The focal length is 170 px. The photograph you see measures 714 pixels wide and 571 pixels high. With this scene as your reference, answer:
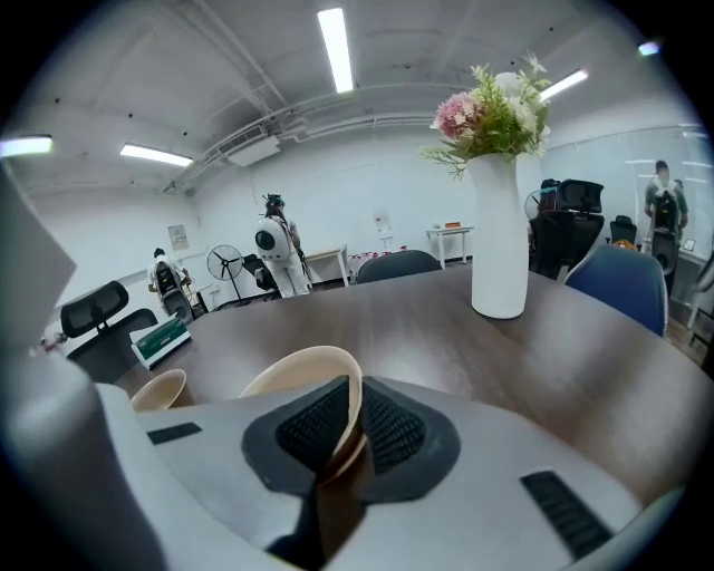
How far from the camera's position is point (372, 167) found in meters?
2.544

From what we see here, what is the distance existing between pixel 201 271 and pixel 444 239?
17.557 feet

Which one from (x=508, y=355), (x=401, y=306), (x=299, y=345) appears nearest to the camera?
(x=508, y=355)

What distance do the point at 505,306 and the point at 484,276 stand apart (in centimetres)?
5.6

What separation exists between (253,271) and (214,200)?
6.277ft

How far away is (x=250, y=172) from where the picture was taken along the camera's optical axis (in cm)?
257.5

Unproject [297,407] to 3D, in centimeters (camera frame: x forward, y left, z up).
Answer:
(6.8, 2.8, -5.4)

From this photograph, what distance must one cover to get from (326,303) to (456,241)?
3.217m

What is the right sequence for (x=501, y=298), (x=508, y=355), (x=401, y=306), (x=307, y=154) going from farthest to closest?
(x=307, y=154)
(x=401, y=306)
(x=501, y=298)
(x=508, y=355)

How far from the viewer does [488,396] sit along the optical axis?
119mm

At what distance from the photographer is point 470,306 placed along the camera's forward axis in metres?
0.269

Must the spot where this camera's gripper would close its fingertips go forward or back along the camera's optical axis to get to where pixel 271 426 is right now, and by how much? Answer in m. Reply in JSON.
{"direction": "back", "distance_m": 0.053}

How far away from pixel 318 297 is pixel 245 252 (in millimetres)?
3511

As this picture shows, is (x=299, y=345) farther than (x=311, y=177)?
No

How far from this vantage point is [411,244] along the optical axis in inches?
112.94

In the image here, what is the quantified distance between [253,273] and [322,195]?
1.960 metres

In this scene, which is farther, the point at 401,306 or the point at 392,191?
the point at 392,191

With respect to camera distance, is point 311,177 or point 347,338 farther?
point 311,177

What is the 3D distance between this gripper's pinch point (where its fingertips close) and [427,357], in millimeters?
127

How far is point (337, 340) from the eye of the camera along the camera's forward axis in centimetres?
26.4

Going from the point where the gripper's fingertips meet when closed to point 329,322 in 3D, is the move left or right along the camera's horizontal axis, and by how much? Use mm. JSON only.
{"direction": "left", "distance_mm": 47}

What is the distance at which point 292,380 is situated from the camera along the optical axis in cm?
13.8

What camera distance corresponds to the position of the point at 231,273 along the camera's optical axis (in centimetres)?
304.9

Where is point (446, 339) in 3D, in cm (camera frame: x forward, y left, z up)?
(20.9, -12.1, -6.4)

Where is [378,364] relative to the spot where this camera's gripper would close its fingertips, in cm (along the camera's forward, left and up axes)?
(9.2, -3.3, -3.6)

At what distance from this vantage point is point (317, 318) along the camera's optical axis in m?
0.354

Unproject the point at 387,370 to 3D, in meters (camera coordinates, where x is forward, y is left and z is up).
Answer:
(0.185, -0.035, -0.092)
